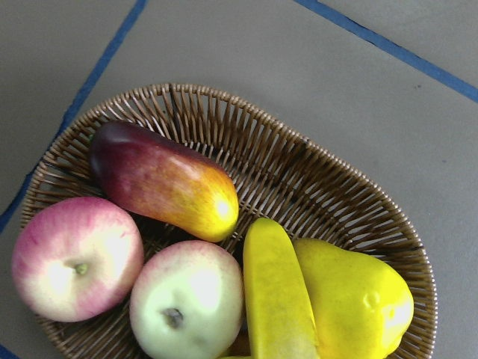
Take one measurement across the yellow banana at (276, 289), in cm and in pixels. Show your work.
True size ≈ 3.8 cm
Edge pixels: (245, 293), (305, 286)
Apparent size = √((305 - 245)² + (293 - 286)²) = 60 px
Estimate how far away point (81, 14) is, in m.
0.311
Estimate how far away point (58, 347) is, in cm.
24.8
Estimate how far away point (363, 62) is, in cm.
28.7
